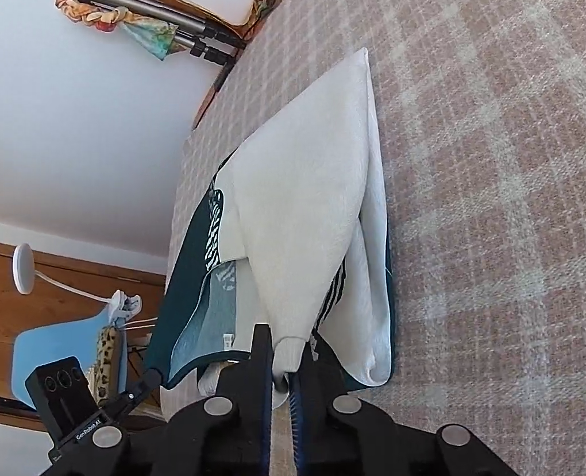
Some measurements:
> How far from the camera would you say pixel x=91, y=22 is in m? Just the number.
0.406
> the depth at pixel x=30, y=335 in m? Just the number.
0.941
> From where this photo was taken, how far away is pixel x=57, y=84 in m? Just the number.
0.614
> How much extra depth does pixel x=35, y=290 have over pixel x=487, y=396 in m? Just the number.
1.146
